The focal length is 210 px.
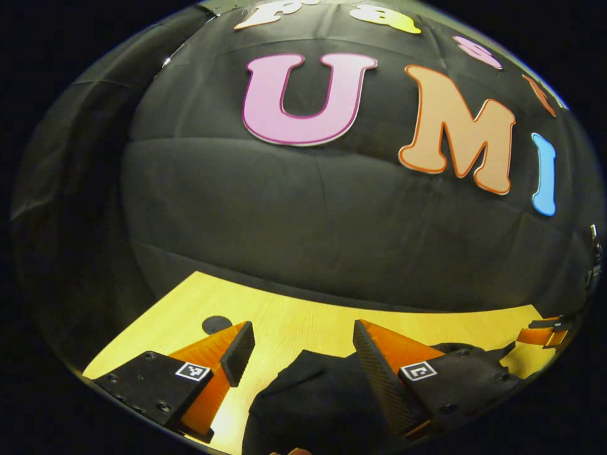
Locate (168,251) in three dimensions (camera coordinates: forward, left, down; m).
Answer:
(0.480, 0.389, 0.076)

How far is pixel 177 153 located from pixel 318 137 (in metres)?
0.354

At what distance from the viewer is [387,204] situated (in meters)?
0.369

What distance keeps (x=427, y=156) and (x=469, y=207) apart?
6.75 inches

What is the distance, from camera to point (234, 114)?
1.187 ft

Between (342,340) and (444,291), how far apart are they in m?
0.338

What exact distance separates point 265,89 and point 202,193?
30.9 centimetres

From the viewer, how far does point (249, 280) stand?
458 mm

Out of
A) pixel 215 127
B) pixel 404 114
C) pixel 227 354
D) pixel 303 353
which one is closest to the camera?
pixel 227 354

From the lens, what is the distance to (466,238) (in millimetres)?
363

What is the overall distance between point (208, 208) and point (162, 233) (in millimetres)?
192

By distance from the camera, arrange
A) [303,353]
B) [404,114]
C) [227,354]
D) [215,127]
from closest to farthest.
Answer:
[227,354] → [303,353] → [404,114] → [215,127]

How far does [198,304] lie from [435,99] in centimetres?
64.9

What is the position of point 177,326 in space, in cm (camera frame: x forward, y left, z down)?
(23.4, 19.9, 17.6)

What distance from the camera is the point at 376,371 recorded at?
76 millimetres

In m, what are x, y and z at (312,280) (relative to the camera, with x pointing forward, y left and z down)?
(0.447, -0.019, 0.138)

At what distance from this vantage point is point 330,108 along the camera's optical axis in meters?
0.327

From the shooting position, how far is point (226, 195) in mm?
416

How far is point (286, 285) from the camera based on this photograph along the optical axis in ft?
1.507

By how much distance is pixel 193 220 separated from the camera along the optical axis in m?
0.445

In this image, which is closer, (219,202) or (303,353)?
(303,353)

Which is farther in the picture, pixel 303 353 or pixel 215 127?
pixel 215 127

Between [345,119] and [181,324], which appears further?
[345,119]
